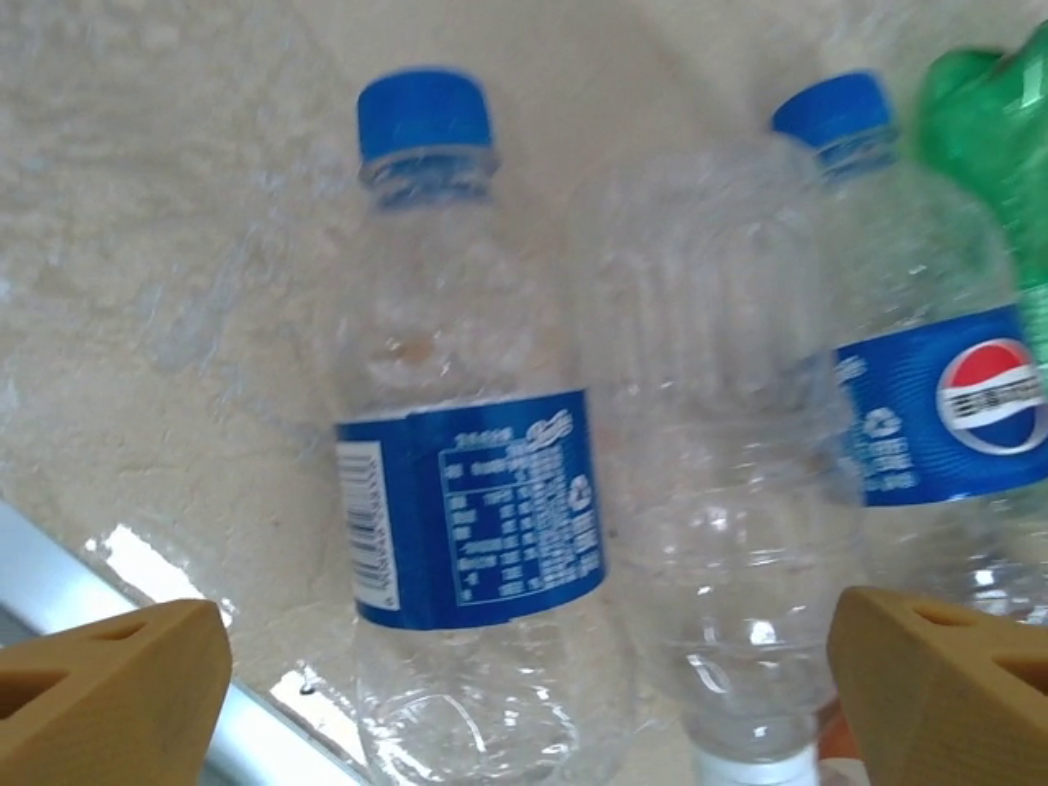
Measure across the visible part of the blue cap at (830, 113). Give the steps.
True size: about 1.7 cm
Endpoints: (820, 82), (839, 139)
Size in the image = sqrt((839 - 820)^2 + (139 - 82)^2) = 60 px
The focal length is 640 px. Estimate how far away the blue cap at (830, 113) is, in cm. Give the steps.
Distance from the camera = focal length * true size / size in the image = 640 * 1.7 / 60 = 18.1 cm
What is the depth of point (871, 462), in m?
0.16
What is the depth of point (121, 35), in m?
0.16
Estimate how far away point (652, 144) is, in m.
0.19
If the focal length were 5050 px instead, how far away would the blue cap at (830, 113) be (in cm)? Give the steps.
Distance from the camera = focal length * true size / size in the image = 5050 * 1.7 / 60 = 143.1 cm
